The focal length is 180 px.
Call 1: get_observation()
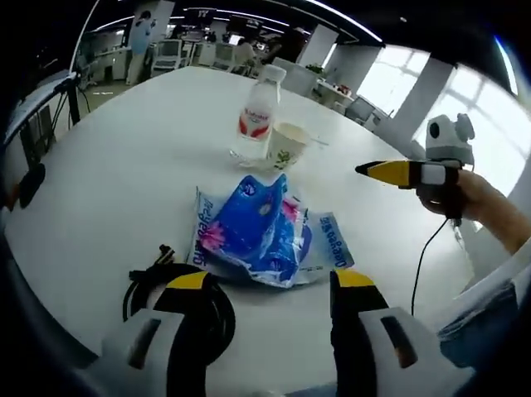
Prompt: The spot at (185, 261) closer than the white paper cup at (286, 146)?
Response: yes

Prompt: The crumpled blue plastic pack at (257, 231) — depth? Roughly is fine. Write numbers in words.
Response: nineteen centimetres

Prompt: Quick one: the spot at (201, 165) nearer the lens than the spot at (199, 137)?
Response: yes

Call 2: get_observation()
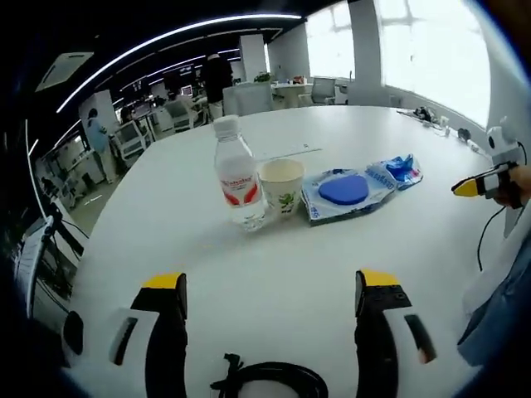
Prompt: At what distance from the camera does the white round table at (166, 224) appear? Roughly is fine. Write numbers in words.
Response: thirty-one centimetres

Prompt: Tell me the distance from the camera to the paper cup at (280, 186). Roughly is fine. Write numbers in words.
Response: twenty-four centimetres

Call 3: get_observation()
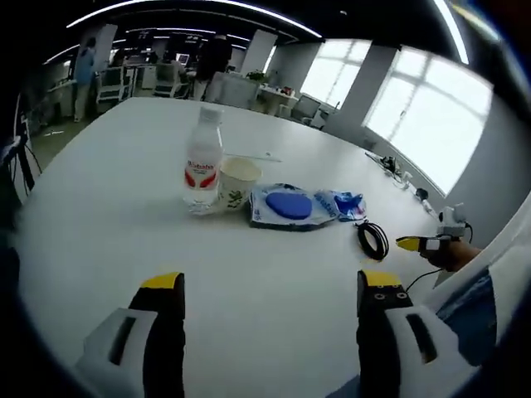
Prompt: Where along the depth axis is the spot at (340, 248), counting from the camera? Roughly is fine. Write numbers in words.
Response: thirty-three centimetres

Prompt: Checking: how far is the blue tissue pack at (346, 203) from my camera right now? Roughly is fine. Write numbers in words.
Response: forty-five centimetres

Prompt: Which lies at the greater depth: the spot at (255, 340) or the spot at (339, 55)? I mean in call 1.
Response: the spot at (339, 55)

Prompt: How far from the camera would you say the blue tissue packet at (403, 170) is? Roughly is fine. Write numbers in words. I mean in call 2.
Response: thirty-four centimetres

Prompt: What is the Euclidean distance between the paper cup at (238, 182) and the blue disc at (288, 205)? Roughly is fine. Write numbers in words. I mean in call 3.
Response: fourteen centimetres

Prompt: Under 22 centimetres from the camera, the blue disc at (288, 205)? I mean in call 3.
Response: no

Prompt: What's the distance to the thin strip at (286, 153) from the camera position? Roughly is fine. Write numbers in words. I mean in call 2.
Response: forty-eight centimetres

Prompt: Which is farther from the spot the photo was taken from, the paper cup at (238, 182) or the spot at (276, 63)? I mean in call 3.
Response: the spot at (276, 63)

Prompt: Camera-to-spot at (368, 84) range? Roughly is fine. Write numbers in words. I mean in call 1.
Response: three hundred twelve centimetres

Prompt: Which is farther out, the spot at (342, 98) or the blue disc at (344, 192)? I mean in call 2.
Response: the spot at (342, 98)

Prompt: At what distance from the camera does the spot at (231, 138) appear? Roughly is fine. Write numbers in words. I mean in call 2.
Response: nineteen centimetres

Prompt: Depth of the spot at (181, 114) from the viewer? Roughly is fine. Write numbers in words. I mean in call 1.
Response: thirty-six centimetres

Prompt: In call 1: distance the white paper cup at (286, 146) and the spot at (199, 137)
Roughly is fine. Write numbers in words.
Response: eighteen centimetres

